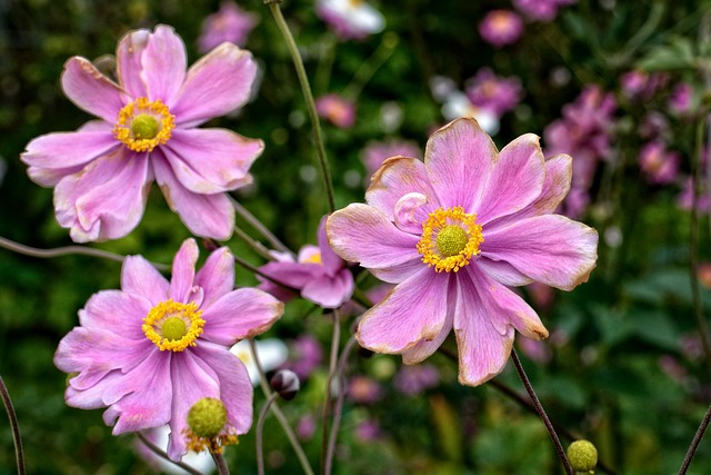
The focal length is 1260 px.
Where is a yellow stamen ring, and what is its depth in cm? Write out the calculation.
Position in the image: (449, 239)
Edge pixels: (429, 266), (471, 214)
Size in pixels = √((471 - 429)² + (266 - 214)²) = 67 px
Actual size ≈ 1.6 cm
Depth = focal length · actual size / size in pixels = 1260 · 1.6 / 67 = 30.1 cm
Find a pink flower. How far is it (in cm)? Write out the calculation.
Position in the image: (462, 247)
Edge pixels: (362, 345), (567, 156)
Size in pixels = √((567 - 362)² + (345 - 156)²) = 279 px
Actual size ≈ 6.7 cm
Depth = focal length · actual size / size in pixels = 1260 · 6.7 / 279 = 30.3 cm
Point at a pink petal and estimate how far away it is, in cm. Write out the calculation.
Position in the image: (546, 249)
Edge pixels: (484, 239), (597, 257)
Size in pixels = √((597 - 484)² + (257 - 239)²) = 114 px
Actual size ≈ 2.7 cm
Depth = focal length · actual size / size in pixels = 1260 · 2.7 / 114 = 29.8 cm
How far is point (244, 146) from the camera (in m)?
0.343
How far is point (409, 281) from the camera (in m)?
0.305
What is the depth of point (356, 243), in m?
0.300
